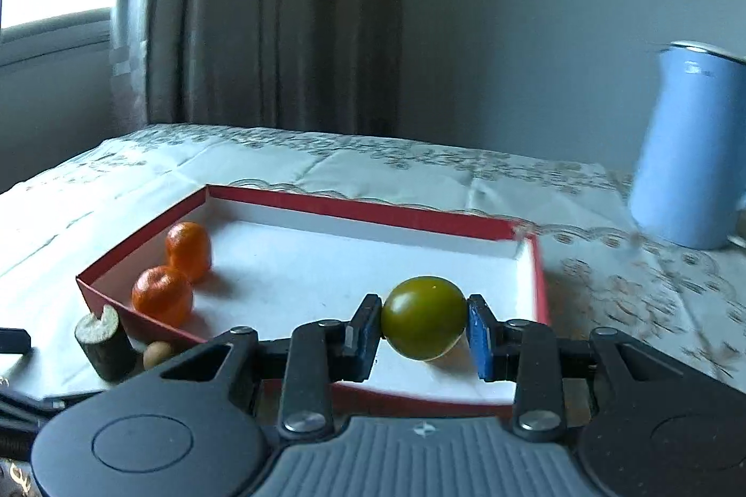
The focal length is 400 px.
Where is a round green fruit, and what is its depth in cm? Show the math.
Pixel: (423, 316)
Edge pixels: (416, 360), (432, 276)
Apparent span = sqrt((432 - 416)^2 + (360 - 276)^2) = 86 px
Physical span ≈ 3.0 cm
Distance = focal length * physical span / apparent span = 400 * 3.0 / 86 = 14.0 cm
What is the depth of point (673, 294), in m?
0.30
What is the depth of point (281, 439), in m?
0.05
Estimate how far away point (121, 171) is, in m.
0.46
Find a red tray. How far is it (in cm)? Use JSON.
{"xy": [374, 208], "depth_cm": 34.5}
